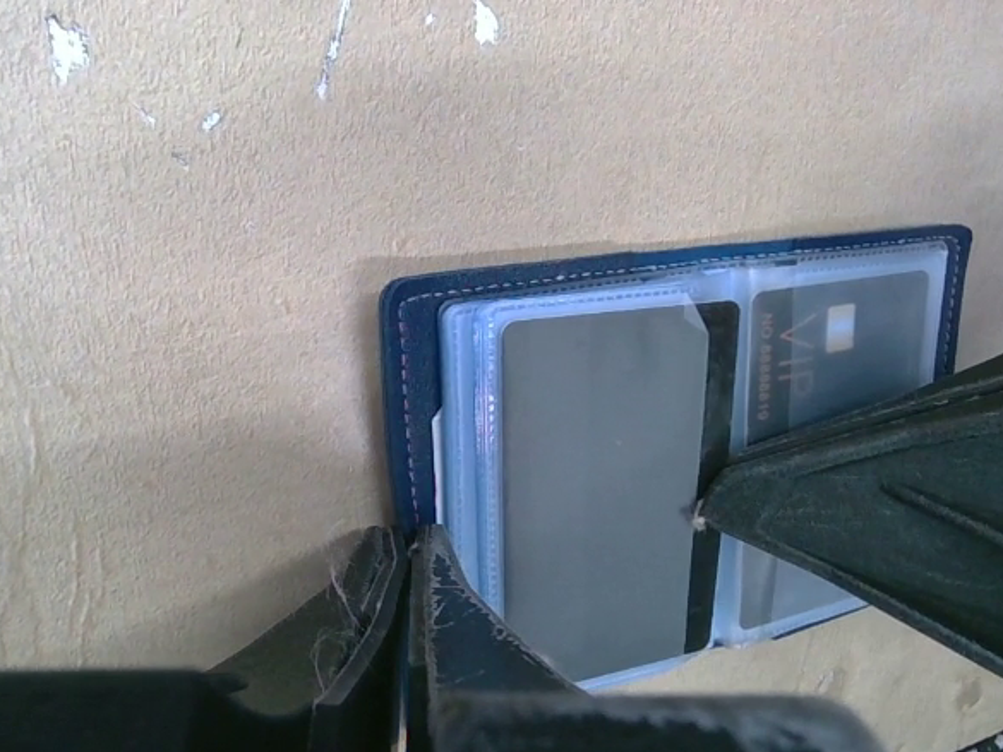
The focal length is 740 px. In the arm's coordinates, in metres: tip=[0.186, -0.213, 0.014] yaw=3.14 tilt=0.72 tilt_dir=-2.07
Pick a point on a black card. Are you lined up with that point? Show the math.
Black card: pixel (839, 333)
Going straight down, the gripper lands at: (400, 533)
Offset right in the picture ≈ 0.106 m
Offset up in the picture ≈ 0.039 m
Picture right, in the arm's axes = (cos(yaw), sin(yaw)) = (cos(3.14), sin(3.14)) = (-1.000, 0.002)
Picture up, in the arm's axes = (-sin(yaw), cos(yaw)) = (-0.002, -1.000)
Move = offset right × picture right + offset up × picture up = 0.106 × (-1.000, 0.002) + 0.039 × (-0.002, -1.000) = (-0.106, -0.039) m
Goal = tip + move = (0.186, -0.213) + (-0.106, -0.039) = (0.080, -0.252) m
Length of the move = √((-0.106)² + (-0.039)²) = 0.113 m
Lined up (within 0.02 m)? 0.113 ≥ 0.02, so no
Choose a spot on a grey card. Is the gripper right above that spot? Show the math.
Grey card: pixel (600, 403)
Going straight down, the gripper lands at: (400, 533)
Offset right in the picture ≈ 0.040 m
Offset up in the picture ≈ 0.027 m
Picture right, in the arm's axes = (cos(yaw), sin(yaw)) = (cos(3.14), sin(3.14)) = (-1.000, 0.002)
Picture up, in the arm's axes = (-sin(yaw), cos(yaw)) = (-0.002, -1.000)
Move = offset right × picture right + offset up × picture up = 0.040 × (-1.000, 0.002) + 0.027 × (-0.002, -1.000) = (-0.040, -0.027) m
Goal = tip + move = (0.186, -0.213) + (-0.040, -0.027) = (0.146, -0.240) m
Length of the move = √((-0.040)² + (-0.027)²) = 0.048 m
Lined up (within 0.02 m)? 0.048 ≥ 0.02, so no
